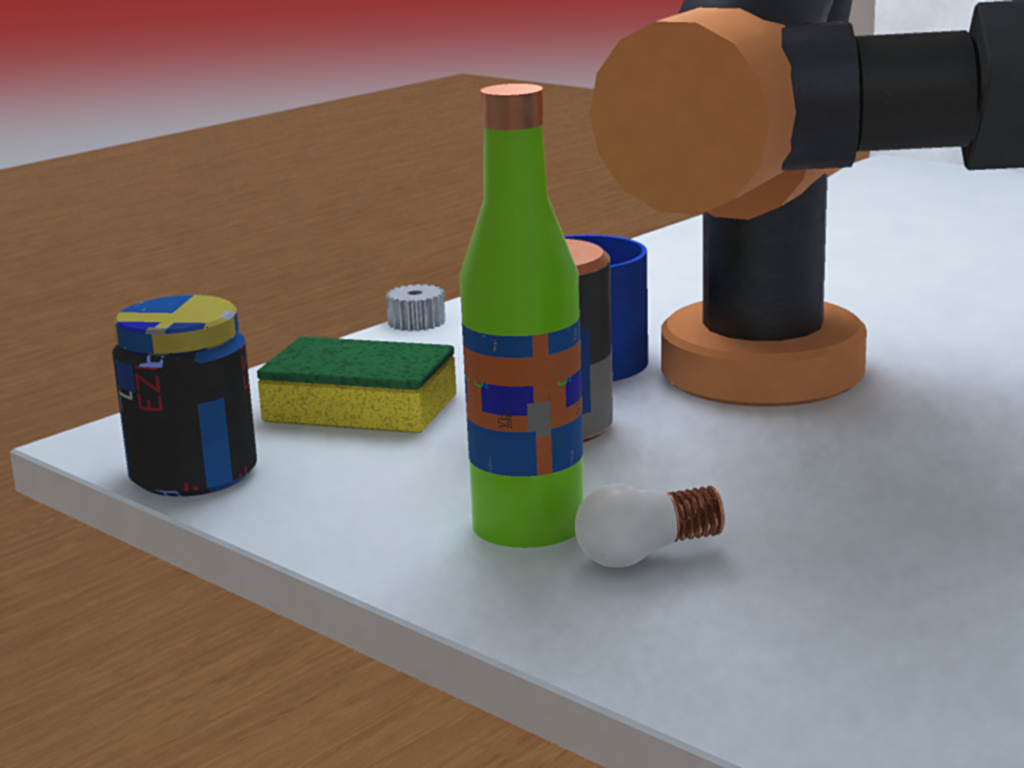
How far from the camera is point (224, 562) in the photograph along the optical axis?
86.2 centimetres

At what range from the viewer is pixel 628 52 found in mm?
840

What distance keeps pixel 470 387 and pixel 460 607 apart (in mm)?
115

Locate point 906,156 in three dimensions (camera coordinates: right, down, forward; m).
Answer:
(0.403, -0.232, 1.658)

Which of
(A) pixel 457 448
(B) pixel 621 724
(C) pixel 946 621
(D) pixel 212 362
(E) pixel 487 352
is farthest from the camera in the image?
(A) pixel 457 448

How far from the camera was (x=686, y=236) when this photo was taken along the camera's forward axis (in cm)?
140.2

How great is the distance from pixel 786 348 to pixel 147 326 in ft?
1.28

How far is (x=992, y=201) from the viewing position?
1475mm

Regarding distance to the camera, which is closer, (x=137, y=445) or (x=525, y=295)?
(x=525, y=295)

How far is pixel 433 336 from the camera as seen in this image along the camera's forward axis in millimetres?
1170

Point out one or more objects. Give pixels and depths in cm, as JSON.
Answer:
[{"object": "sponge", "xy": [357, 384], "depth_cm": 99.2}, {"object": "gear", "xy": [415, 307], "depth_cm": 117.6}]

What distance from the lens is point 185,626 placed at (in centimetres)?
246.4

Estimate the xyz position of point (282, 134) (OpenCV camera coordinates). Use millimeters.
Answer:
(-858, -933, 6075)

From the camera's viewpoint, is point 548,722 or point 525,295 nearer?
point 548,722

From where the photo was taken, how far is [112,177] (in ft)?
17.99

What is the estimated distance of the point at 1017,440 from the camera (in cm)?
94.6

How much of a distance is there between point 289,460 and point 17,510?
82.11 inches

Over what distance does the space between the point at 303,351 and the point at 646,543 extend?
33.2cm
